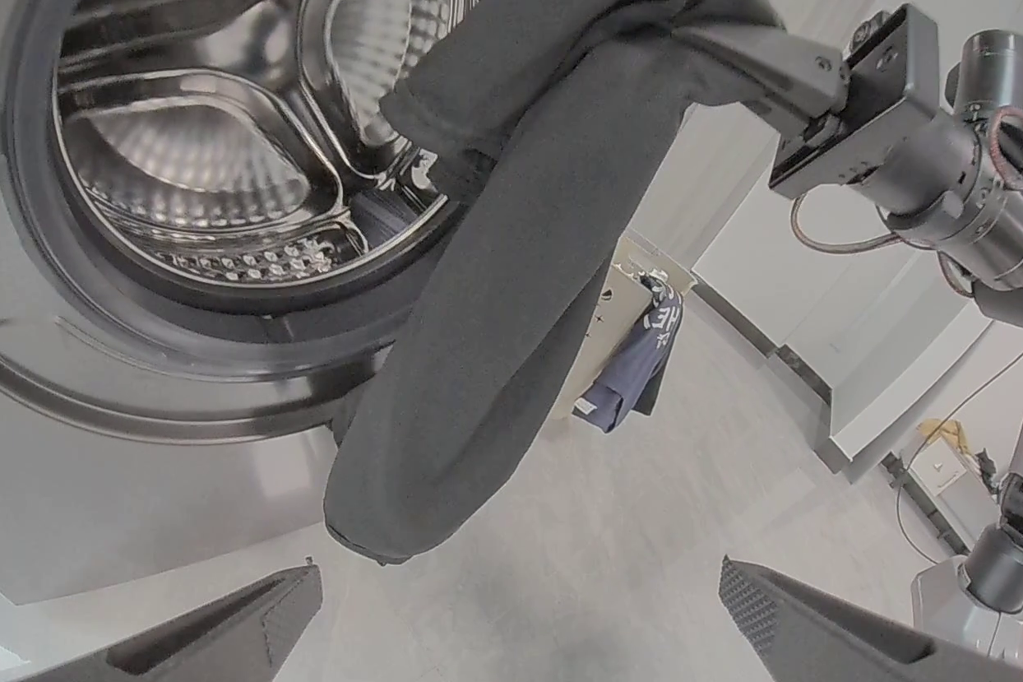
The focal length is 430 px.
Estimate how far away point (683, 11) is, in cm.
13.9
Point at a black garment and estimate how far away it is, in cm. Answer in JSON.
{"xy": [553, 103], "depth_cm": 16.5}
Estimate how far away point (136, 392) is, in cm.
22.0
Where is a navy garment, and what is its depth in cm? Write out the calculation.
Position in the image: (630, 375)
Edges: (597, 427), (682, 313)
Size in pixels = sqrt((682 - 597)^2 + (427 - 313)^2) = 142 px
Actual size ≈ 25.8 cm
Distance from the camera = focal length * actual size / size in pixels = 430 * 25.8 / 142 = 78.1 cm
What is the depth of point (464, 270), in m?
0.196
